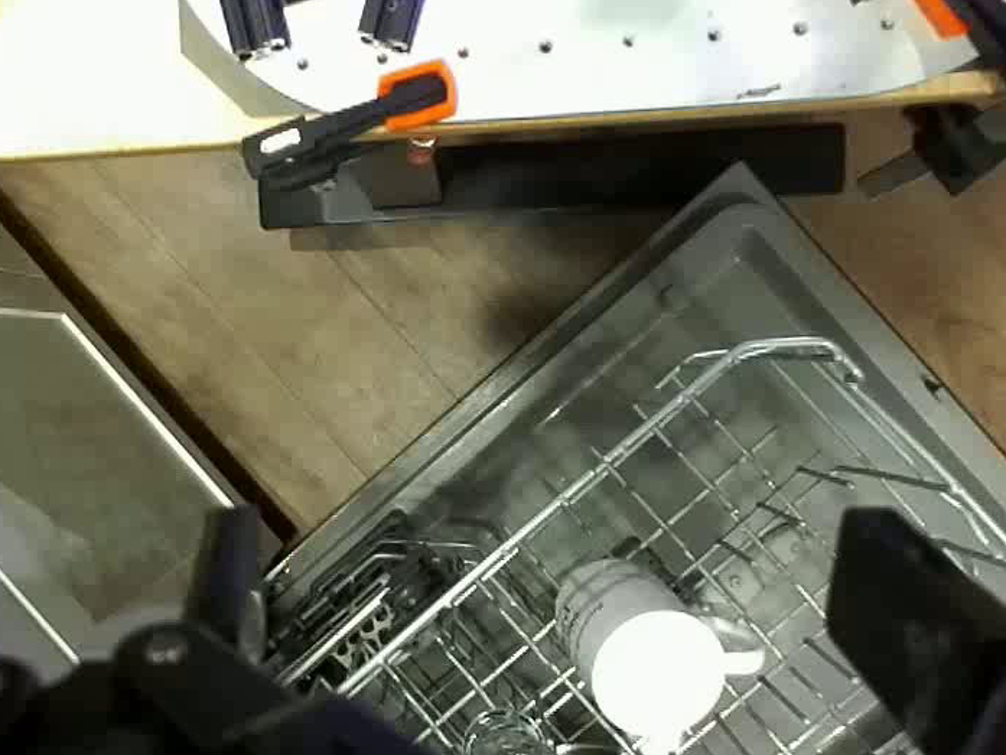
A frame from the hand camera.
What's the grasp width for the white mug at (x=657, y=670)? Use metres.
0.082
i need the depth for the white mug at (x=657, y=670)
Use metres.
0.646
